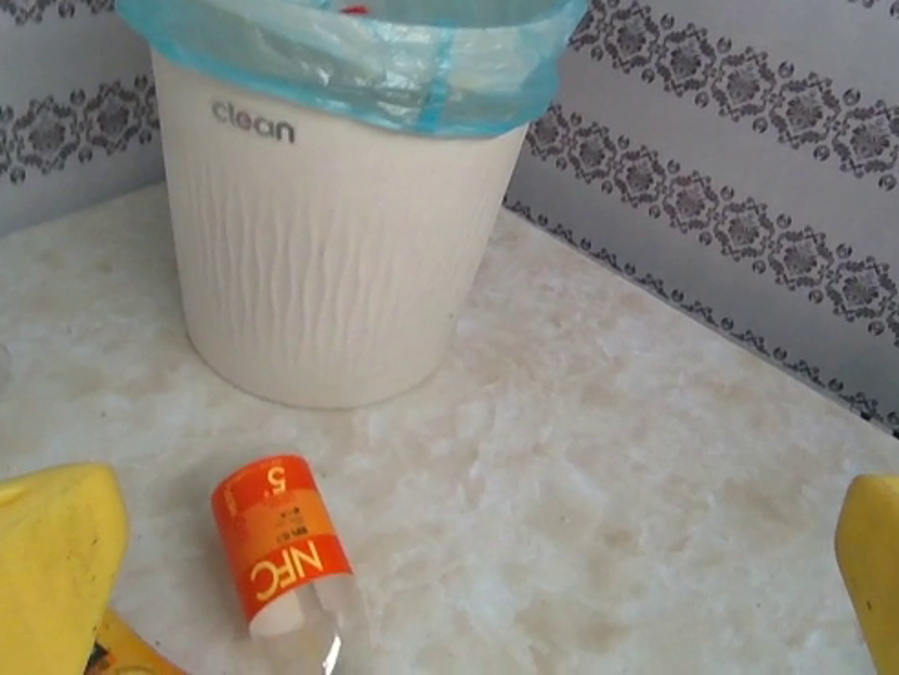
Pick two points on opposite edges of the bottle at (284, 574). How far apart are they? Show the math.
True size: about 5.6 cm
Endpoints: (238, 589), (346, 556)
Size in the image = sqrt((346 - 238)^2 + (589 - 556)^2) = 113 px
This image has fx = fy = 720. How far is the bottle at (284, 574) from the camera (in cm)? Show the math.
Depth = focal length * true size / size in the image = 720 * 5.6 / 113 = 35.7 cm
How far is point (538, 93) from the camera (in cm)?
40.9
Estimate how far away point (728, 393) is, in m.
0.625
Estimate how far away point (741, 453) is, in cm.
56.9
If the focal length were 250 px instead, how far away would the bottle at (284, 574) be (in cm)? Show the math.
Depth = focal length * true size / size in the image = 250 * 5.6 / 113 = 12.4 cm
